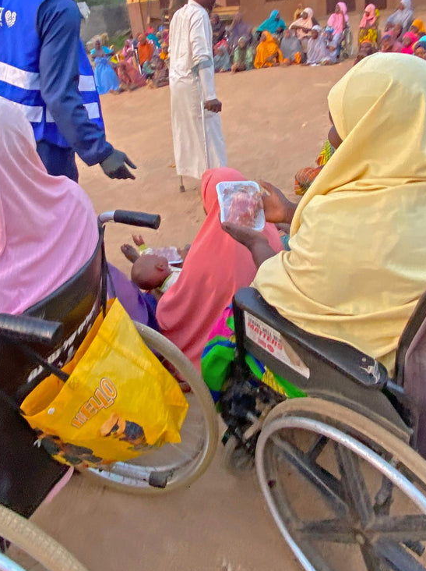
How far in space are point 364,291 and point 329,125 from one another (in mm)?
5646

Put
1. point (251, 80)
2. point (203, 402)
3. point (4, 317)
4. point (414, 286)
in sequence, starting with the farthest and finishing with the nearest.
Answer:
point (251, 80) → point (203, 402) → point (414, 286) → point (4, 317)

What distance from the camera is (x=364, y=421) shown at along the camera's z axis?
1296mm

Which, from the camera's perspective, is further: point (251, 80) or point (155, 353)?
point (251, 80)

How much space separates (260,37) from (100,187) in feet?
28.0

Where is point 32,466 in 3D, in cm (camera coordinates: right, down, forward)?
(-46, 47, 142)

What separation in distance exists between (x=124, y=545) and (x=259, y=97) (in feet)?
26.8

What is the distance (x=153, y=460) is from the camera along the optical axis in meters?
2.17

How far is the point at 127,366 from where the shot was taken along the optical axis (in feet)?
4.55

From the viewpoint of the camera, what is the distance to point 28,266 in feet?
4.23

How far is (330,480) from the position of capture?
161cm

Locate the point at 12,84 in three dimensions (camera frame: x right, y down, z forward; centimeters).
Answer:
(-91, -91, 253)

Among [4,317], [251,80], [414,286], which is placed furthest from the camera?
[251,80]

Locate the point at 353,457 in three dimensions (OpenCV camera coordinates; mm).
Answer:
(379, 462, 1502)

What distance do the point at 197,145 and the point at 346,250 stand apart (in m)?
3.86

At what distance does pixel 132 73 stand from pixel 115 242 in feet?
29.6

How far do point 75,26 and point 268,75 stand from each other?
29.5 feet

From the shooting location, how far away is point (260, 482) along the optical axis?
1718 millimetres

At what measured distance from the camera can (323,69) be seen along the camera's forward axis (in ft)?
35.0

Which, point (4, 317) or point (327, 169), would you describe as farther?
point (327, 169)

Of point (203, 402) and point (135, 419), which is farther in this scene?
point (203, 402)

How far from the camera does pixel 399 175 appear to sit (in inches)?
56.2

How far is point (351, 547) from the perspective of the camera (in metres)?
1.80
